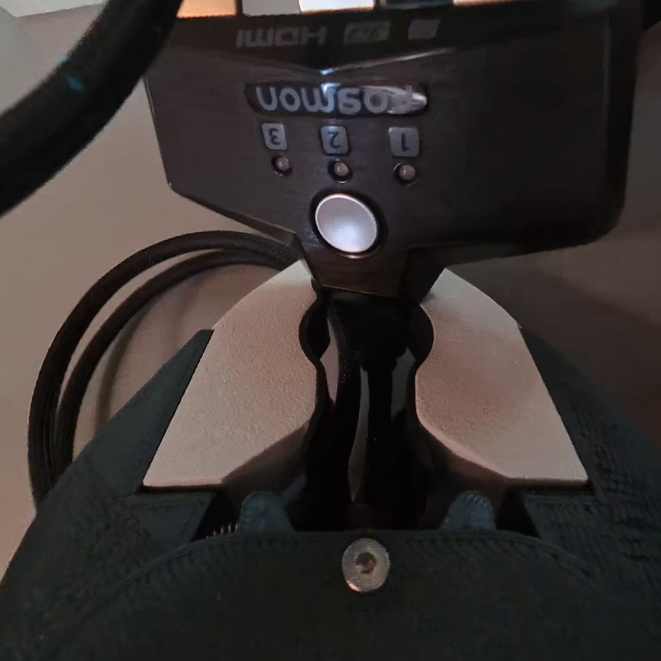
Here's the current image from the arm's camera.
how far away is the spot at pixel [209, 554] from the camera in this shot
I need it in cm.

~5.6 centimetres

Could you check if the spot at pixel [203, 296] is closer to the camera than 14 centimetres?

no

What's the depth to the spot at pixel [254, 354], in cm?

~8.9 centimetres

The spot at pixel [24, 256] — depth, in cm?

~24.1 centimetres

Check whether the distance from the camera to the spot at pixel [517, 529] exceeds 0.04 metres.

yes

